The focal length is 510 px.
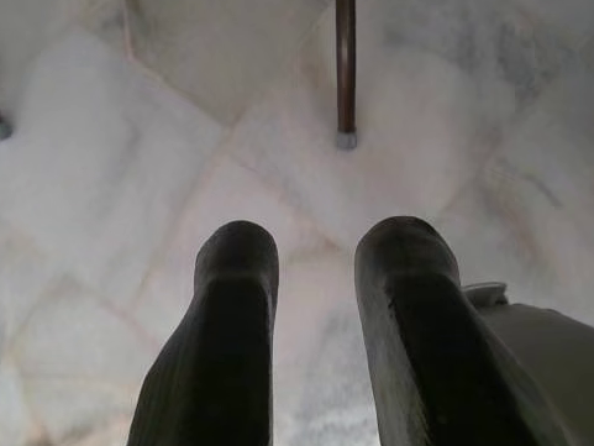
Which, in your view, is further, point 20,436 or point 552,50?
point 20,436

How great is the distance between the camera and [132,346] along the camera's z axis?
2.084 feet

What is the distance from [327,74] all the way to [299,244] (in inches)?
8.11

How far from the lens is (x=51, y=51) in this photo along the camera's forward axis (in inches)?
24.84

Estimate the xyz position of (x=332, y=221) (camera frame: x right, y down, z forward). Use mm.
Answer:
(43, -1, 604)

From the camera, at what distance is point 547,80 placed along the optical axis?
0.583 metres

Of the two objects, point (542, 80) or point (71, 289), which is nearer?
point (542, 80)

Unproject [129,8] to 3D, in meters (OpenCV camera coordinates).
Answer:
(-0.212, -0.271, 0.621)

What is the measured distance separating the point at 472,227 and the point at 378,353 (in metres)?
0.548

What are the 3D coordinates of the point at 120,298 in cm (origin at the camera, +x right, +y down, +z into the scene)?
(-22.7, 9.7, 63.5)

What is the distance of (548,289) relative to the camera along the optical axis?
58.8 cm

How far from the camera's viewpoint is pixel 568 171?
0.583 m

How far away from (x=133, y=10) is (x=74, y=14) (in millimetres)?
79

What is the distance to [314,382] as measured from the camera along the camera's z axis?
61.5cm

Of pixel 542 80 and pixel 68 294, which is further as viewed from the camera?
pixel 68 294

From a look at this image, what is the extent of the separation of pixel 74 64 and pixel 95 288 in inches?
11.35

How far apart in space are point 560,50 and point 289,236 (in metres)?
0.381

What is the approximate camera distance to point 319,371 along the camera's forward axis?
2.015ft

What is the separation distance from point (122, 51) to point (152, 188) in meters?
0.177

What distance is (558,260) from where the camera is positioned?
23.09 inches

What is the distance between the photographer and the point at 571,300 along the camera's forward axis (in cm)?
58.7
